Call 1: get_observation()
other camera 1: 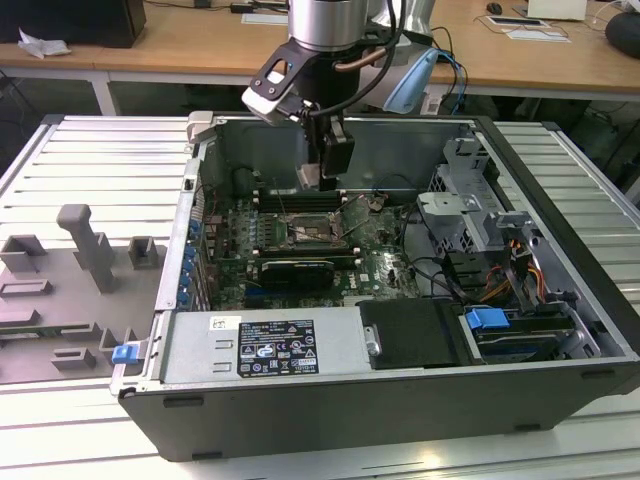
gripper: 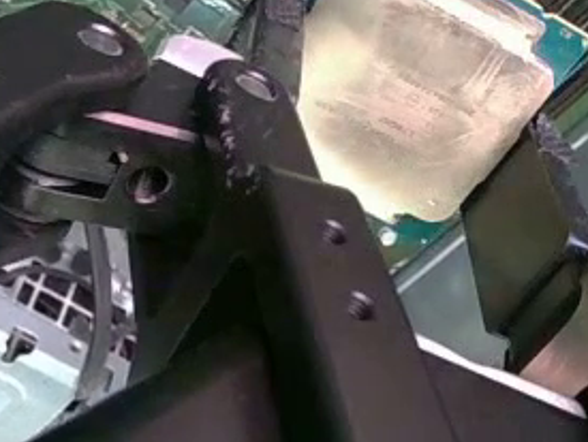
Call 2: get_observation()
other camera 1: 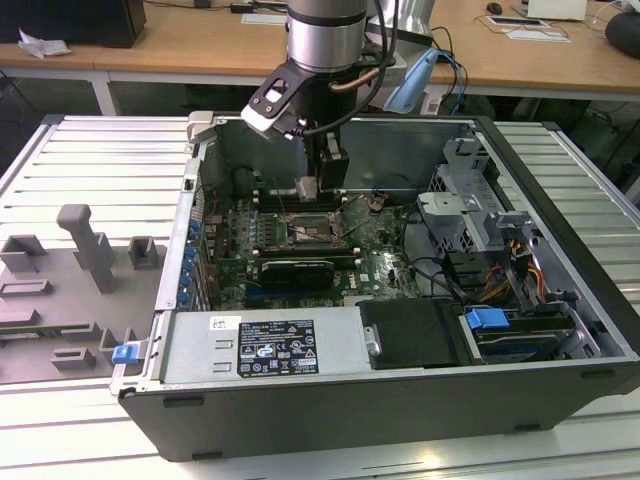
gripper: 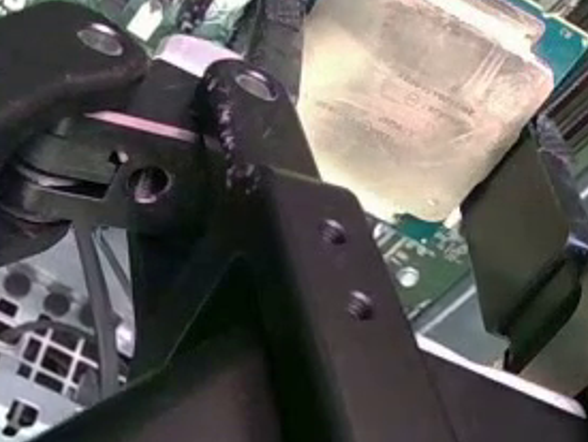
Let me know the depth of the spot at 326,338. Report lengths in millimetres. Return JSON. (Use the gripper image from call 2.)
{"answer_mm": 73}

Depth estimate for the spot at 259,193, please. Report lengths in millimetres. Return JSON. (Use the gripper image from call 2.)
{"answer_mm": 89}

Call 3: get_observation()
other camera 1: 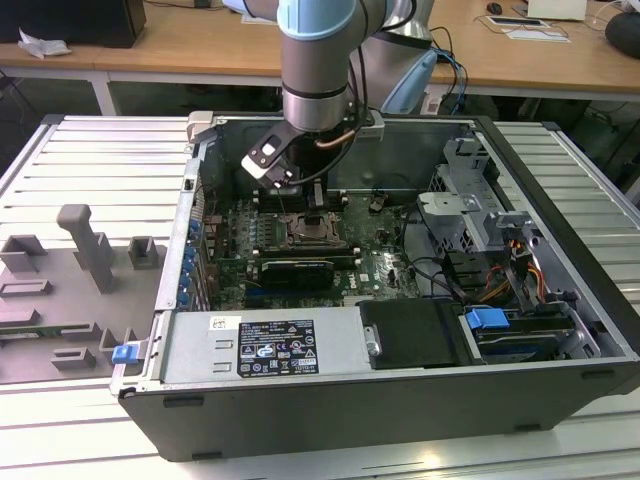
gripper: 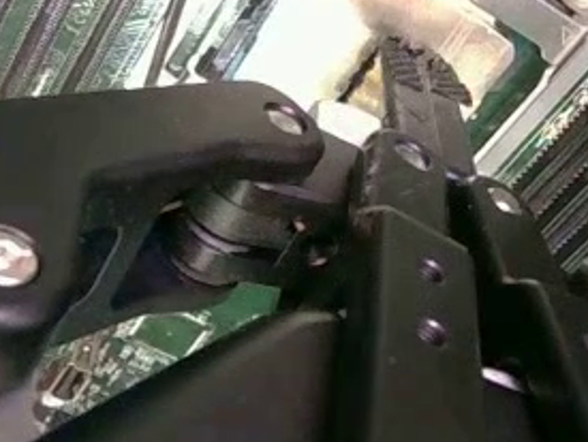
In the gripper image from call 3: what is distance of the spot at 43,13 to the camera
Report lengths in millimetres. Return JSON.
{"answer_mm": 162}

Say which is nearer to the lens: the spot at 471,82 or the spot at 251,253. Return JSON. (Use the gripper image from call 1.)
{"answer": "spot at 251,253"}

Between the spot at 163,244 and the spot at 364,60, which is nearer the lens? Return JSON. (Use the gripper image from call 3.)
{"answer": "spot at 163,244"}

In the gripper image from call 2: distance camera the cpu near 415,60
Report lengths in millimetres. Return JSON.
{"answer_mm": 138}

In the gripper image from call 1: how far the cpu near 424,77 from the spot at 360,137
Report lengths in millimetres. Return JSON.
{"answer_mm": 16}

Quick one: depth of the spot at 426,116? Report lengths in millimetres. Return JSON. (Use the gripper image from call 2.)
{"answer_mm": 144}

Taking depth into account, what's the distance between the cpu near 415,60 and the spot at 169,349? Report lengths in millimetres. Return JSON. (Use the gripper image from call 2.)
{"answer_mm": 66}

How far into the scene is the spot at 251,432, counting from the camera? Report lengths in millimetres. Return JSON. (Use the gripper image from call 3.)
{"answer_mm": 72}

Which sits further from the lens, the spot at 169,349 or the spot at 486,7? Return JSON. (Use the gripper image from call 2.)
{"answer": "spot at 486,7"}

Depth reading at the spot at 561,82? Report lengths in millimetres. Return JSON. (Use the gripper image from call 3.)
{"answer_mm": 164}

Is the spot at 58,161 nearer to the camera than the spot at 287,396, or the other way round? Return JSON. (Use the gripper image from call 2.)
{"answer": "spot at 287,396"}

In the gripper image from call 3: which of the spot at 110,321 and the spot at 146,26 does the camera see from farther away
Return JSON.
{"answer": "spot at 146,26"}

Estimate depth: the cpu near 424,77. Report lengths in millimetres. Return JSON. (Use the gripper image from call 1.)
{"answer_mm": 140}

